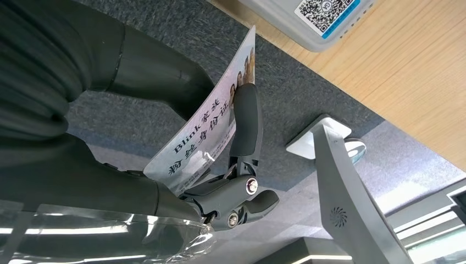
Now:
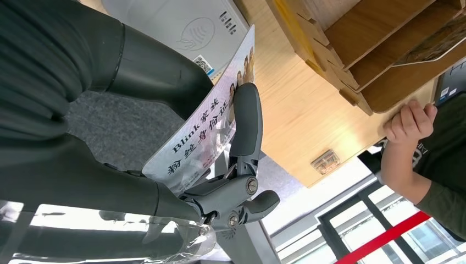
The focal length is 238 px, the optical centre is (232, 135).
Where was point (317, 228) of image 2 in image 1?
[452, 210]
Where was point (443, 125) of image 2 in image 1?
out of view
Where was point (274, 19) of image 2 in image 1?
out of view
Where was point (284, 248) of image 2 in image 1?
[406, 229]
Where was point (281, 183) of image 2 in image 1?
[398, 157]
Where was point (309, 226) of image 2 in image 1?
[440, 206]
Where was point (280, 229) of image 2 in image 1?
[399, 207]
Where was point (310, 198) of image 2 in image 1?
[441, 172]
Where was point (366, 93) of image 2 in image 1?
out of view
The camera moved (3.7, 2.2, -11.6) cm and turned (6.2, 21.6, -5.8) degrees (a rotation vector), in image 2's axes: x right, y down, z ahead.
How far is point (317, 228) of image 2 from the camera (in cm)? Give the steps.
In image 1: (452, 210)
Lens distortion: small
Without the rotation = (452, 210) rotated by (-6.2, -21.6, 5.8) degrees = (321, 234)
Disparity in y = 234 - 228 = 6 px, too small to triangulate
Estimated depth ≈ 331.5 cm
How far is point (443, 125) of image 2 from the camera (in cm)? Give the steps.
In image 1: out of view, so can't triangulate
Estimated depth ≈ 79.0 cm
